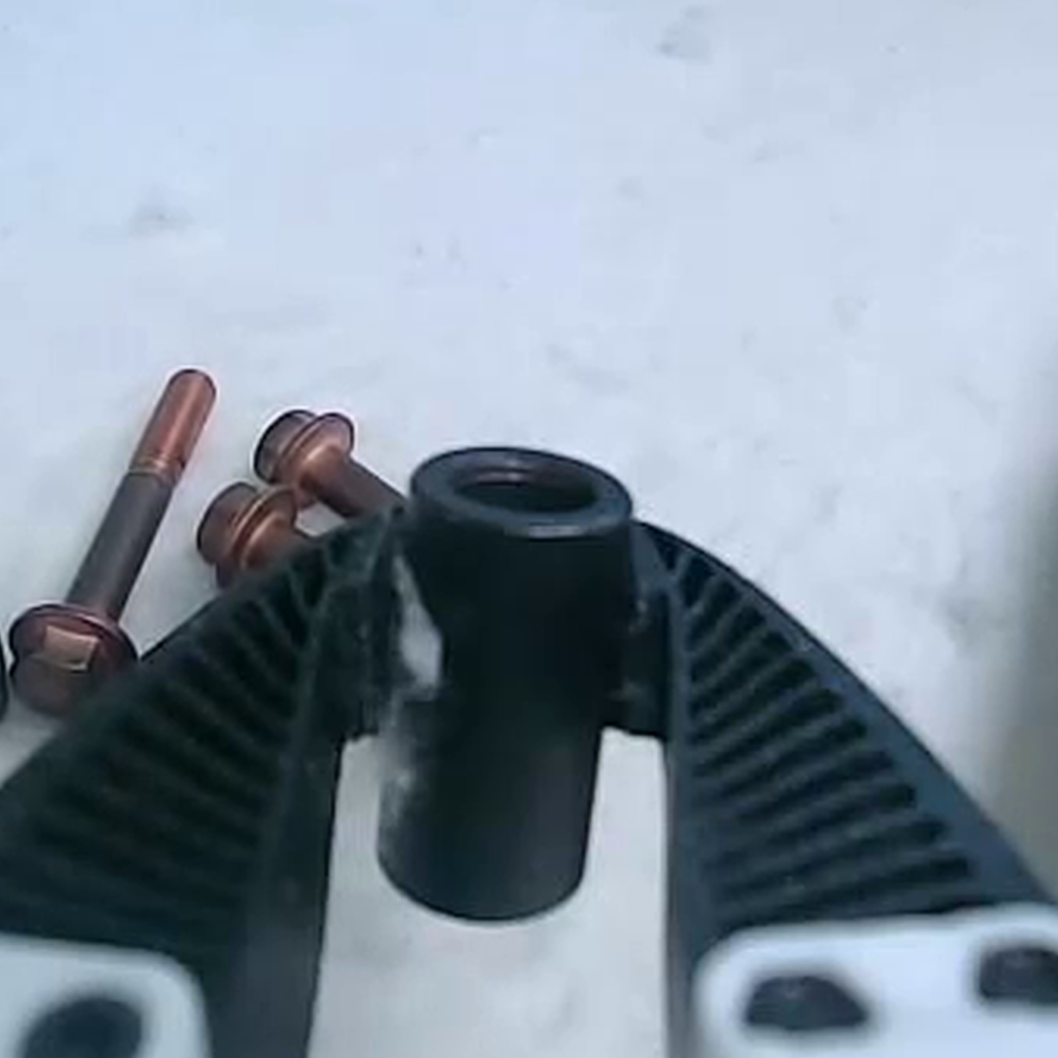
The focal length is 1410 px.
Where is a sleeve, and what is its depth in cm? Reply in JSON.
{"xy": [514, 655], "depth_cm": 12.5}
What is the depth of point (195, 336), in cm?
29.1
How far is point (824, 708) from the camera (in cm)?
10.6
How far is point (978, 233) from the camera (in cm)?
31.9
